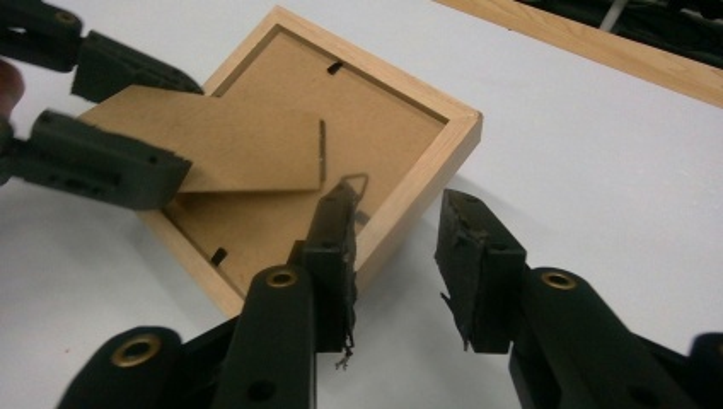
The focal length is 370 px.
Operator: What's the z-distance of the surface at (507, 33) from the camera?
Robot: around 31.0 cm
Operator: Who is nearer to the camera, the surface at (404, 334) or the surface at (256, 276)?
Robot: the surface at (256, 276)
Operator: Camera-to-surface at (135, 244) range?
Robot: around 18.6 cm
